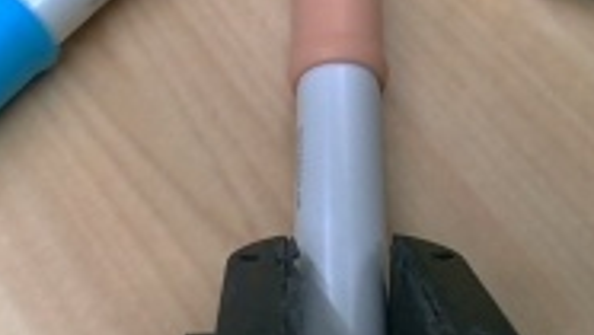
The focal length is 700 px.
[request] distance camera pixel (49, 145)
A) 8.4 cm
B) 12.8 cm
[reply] B)
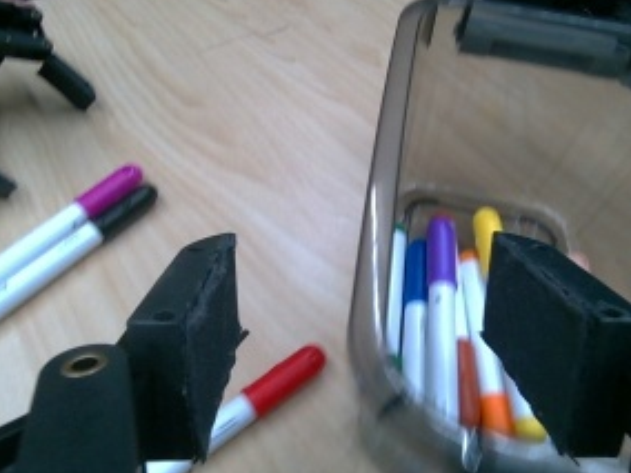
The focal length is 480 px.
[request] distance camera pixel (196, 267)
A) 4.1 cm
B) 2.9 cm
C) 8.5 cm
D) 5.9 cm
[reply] C)
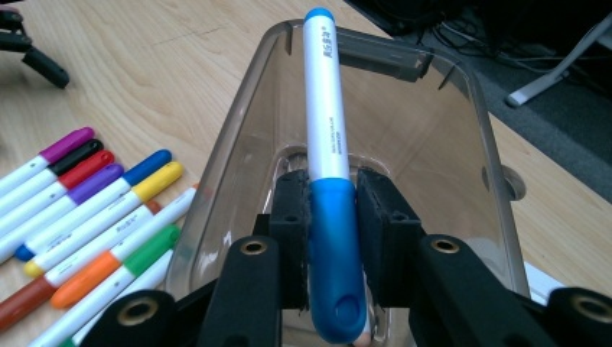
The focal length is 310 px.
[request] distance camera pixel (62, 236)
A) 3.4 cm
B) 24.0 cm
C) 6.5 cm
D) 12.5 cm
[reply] B)
